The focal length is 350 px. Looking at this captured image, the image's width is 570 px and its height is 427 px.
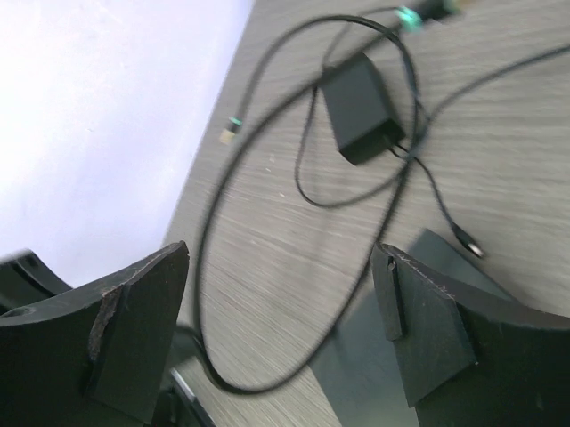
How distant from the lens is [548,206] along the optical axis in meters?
0.234

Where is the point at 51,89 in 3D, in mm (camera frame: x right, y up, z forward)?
(-384, 202, 563)

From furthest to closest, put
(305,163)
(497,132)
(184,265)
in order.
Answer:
(305,163) > (497,132) > (184,265)

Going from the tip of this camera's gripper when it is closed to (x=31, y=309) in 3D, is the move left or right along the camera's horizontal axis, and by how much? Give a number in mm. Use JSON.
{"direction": "left", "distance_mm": 54}

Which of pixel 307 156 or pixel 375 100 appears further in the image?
pixel 307 156

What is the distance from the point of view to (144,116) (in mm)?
659

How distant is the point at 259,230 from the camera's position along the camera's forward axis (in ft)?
1.494

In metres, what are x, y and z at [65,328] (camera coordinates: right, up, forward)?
(-0.043, -0.023, 0.068)

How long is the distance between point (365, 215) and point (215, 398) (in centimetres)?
28.7

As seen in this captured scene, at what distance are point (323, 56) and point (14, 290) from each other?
42.8 cm

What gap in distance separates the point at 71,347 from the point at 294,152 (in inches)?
15.75

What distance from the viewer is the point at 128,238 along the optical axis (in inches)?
27.01

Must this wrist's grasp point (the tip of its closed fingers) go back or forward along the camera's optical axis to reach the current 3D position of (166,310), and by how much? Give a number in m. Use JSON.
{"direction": "back", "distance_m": 0.025}

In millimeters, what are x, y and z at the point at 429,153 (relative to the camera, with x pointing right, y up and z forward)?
(128, 53, 311)

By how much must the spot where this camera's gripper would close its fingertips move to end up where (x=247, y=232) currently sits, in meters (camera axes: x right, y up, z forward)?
(-0.050, -0.009, 0.325)

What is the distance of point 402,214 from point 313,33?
33.2 cm

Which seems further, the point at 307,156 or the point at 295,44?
the point at 295,44

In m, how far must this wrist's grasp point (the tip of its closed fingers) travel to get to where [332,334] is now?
0.178

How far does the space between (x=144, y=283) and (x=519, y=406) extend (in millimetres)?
96

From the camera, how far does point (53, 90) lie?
0.566 m

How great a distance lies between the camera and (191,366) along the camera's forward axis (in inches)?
18.78

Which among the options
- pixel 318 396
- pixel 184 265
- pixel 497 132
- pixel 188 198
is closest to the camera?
pixel 184 265

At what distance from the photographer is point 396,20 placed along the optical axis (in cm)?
39.0

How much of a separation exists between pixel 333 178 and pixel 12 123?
51.8cm

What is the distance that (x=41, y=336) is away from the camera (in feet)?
0.201

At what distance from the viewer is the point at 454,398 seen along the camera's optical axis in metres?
0.081

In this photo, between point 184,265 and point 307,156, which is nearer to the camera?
point 184,265
